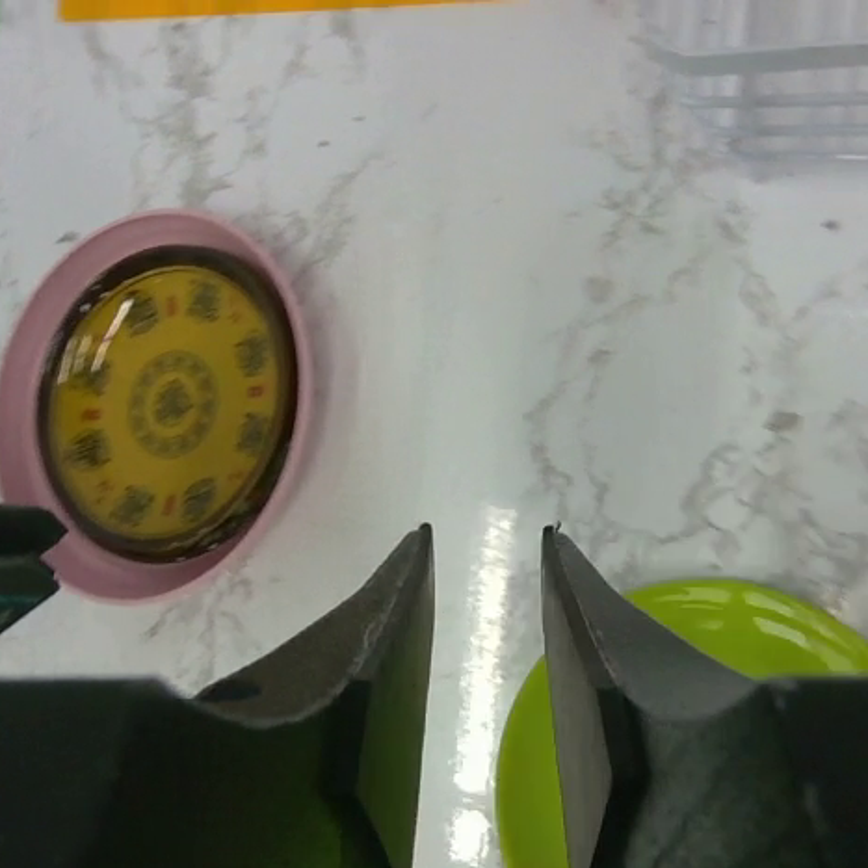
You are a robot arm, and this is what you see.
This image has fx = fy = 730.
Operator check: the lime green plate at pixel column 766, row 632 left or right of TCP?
right
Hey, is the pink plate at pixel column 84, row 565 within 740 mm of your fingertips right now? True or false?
true
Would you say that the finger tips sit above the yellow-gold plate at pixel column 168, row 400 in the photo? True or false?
false
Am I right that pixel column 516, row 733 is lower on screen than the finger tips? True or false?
true
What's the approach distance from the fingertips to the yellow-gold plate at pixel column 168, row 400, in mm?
174 mm
